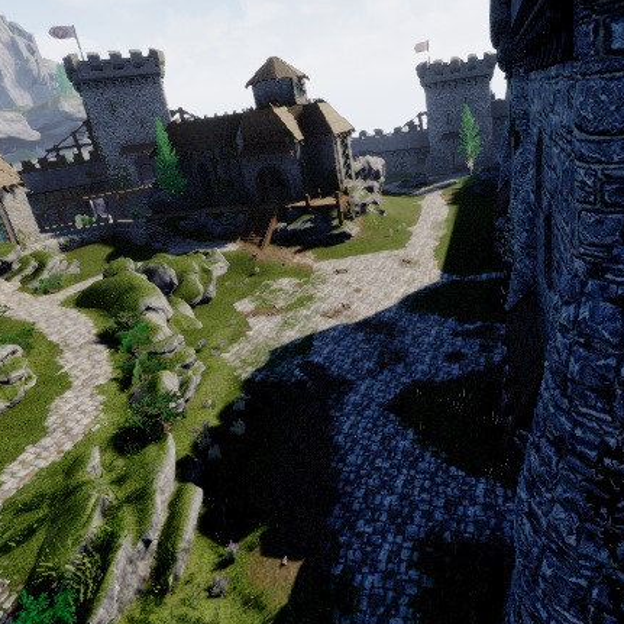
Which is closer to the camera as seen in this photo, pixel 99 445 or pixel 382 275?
pixel 99 445

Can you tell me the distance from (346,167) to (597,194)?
45.7 meters

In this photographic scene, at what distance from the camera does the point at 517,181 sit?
23814mm

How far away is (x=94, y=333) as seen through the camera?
90.3 ft

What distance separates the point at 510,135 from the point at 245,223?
25875 mm

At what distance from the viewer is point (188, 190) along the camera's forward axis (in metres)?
53.4

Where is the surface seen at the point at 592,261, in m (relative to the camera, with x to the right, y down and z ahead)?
(4.38, -0.79, 6.72)

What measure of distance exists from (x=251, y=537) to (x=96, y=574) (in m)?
4.66

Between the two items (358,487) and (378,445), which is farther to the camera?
(378,445)

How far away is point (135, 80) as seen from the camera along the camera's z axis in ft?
206

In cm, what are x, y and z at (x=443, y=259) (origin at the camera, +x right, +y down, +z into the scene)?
(1061, -425, 3578)

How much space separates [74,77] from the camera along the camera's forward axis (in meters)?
59.9

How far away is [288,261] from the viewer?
4027 cm

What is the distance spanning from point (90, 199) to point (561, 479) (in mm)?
66236

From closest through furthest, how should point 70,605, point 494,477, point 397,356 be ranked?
point 70,605 → point 494,477 → point 397,356

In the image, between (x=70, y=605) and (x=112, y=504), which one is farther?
(x=112, y=504)

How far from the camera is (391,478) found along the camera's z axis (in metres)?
17.2

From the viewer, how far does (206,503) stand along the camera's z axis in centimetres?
1793

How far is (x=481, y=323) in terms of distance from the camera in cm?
2607

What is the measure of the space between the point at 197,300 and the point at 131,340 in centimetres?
870

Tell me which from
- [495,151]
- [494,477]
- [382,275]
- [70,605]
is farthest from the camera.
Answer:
[495,151]

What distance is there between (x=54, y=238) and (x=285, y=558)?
42.1 metres

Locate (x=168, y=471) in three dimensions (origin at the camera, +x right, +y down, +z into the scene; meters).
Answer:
(-4.54, 5.07, 16.40)
